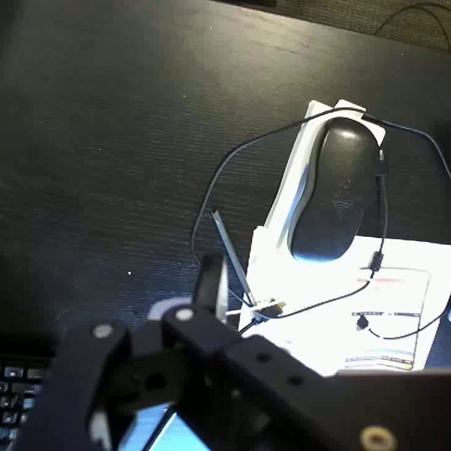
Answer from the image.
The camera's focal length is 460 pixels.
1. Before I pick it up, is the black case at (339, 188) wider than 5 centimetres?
Yes
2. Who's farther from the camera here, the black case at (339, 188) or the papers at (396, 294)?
The papers sits farther back.
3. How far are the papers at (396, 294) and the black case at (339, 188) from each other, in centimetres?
They're about 20.4 centimetres apart.
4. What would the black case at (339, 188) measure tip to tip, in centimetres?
It comes to about 15.7 centimetres.
